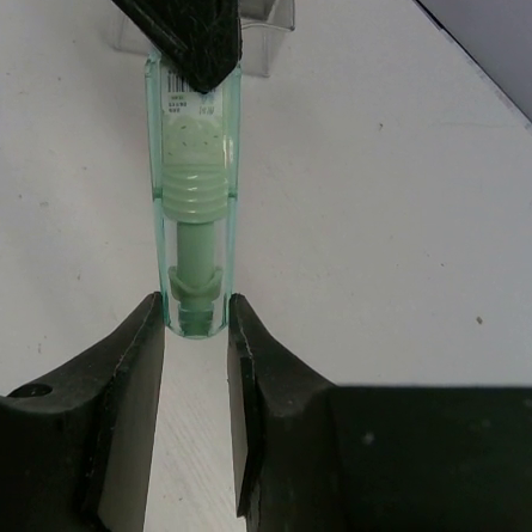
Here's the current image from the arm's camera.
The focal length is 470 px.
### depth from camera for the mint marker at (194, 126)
126 mm.

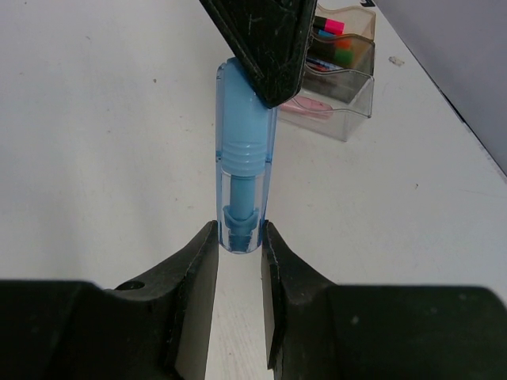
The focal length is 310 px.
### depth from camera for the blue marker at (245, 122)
122 mm.

